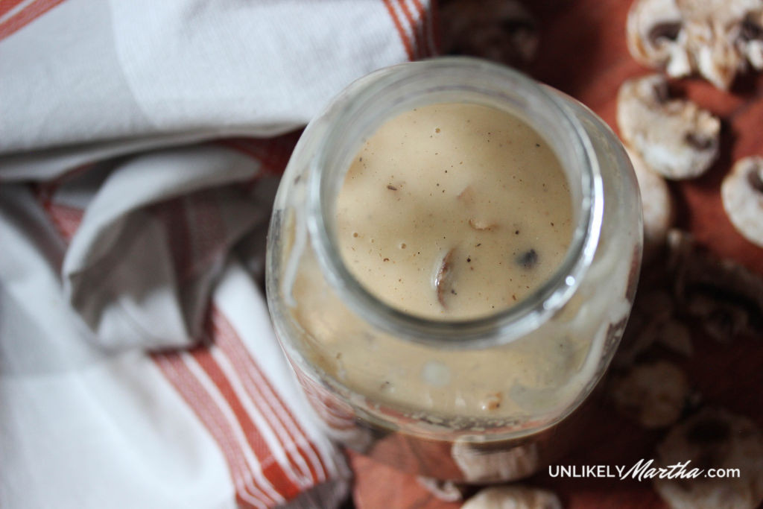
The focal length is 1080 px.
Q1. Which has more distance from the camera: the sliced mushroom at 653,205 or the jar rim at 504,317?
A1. I think the sliced mushroom.

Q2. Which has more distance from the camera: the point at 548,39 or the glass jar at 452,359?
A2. I think the point at 548,39.

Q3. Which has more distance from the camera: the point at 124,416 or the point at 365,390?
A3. I think the point at 124,416.

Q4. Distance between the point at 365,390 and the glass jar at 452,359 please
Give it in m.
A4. Roughly 0.025 m.

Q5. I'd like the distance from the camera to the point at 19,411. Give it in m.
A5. Estimated at 0.405 m.

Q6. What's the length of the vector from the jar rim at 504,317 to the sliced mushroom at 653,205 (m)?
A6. 0.138 m or so.

